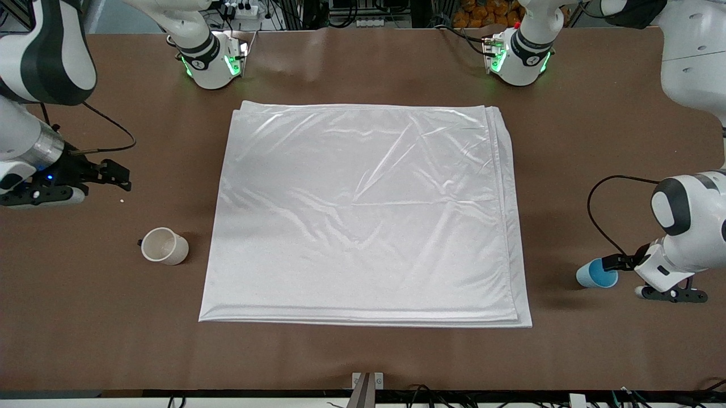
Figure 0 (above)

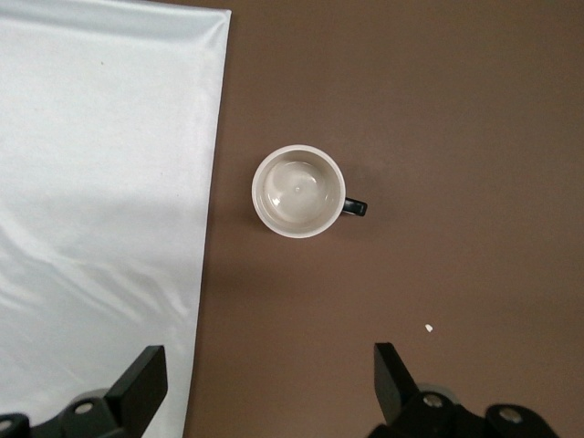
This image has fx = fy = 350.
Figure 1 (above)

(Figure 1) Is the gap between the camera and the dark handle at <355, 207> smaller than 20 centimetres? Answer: nope
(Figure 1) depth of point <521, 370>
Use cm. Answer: 47.0 centimetres
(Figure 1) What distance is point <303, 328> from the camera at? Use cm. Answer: 46.5 centimetres
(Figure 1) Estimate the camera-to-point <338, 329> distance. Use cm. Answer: 46.5 centimetres
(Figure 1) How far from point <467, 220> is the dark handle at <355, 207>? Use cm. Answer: 17.0 centimetres
